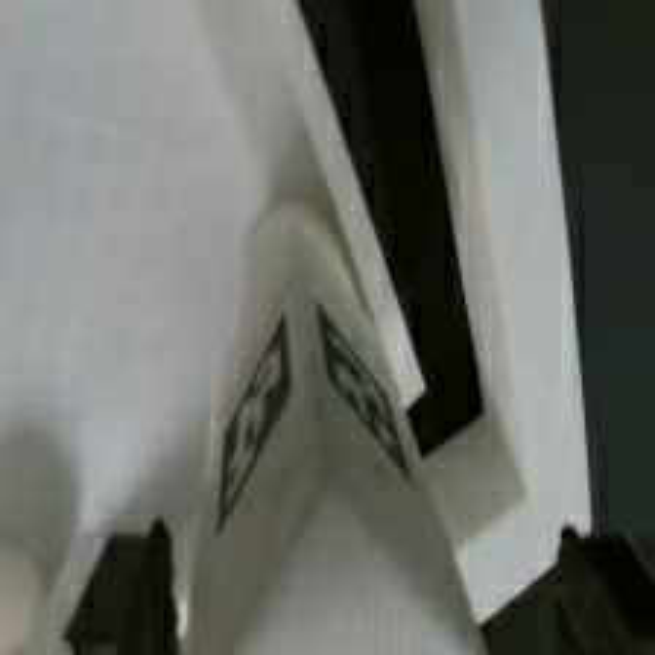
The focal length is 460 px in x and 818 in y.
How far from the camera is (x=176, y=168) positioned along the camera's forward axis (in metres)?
0.13

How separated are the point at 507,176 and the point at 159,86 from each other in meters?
0.09

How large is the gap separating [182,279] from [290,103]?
0.144 feet

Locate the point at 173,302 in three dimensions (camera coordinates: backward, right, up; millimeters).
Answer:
(-140, -48, 3)

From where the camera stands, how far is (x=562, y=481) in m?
0.14

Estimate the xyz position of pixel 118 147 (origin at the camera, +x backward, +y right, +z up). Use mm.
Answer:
(-129, -59, 27)

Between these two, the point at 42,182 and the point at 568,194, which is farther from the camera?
the point at 568,194

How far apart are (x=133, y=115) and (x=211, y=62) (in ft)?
0.08

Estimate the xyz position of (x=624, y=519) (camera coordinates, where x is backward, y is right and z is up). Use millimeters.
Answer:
(-190, 120, -45)

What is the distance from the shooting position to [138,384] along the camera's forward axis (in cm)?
14.4

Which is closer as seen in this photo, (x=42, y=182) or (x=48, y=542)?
(x=42, y=182)

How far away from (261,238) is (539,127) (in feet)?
0.25

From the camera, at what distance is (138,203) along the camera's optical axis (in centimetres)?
13.3

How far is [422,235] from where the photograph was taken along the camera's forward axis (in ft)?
0.49

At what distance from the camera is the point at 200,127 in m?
0.13

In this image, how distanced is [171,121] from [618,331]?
0.16 meters

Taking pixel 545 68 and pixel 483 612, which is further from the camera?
pixel 483 612

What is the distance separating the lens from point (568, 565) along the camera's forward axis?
8.1 cm

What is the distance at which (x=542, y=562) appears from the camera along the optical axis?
150mm

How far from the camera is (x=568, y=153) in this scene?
15.2 cm
